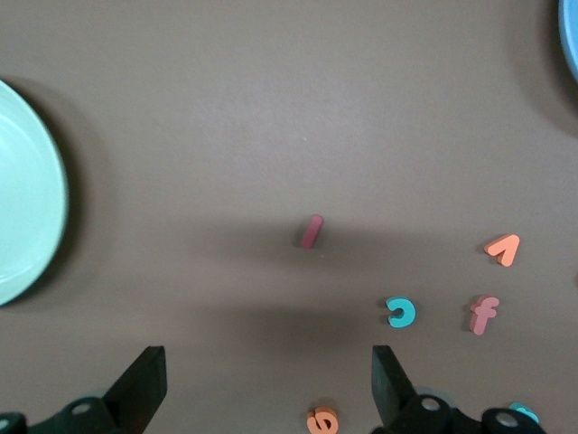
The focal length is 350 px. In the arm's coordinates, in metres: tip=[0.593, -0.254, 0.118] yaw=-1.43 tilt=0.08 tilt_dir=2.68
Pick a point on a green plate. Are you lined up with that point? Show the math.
Green plate: pixel (32, 176)
Spot straight below the gripper: (285, 273)
Error right in the image ~ -0.202 m
Error up in the image ~ 0.083 m
Image right, in the arm's axes = (cos(yaw), sin(yaw)) = (cos(-1.43), sin(-1.43)) = (0.140, -0.990)
Image up, in the arm's axes = (-sin(yaw), cos(yaw)) = (0.990, 0.140)
Move = error right * image right + error up * image up = -0.202 * (0.140, -0.990) + 0.083 * (0.990, 0.140) = (0.054, 0.212) m
Goal = tip + move = (0.593, -0.254) + (0.054, 0.212) = (0.647, -0.042) m
Length of the move = sqrt(0.054**2 + 0.212**2) = 0.219 m
Lined up (within 0.02 m)? 0.219 >= 0.02, so no
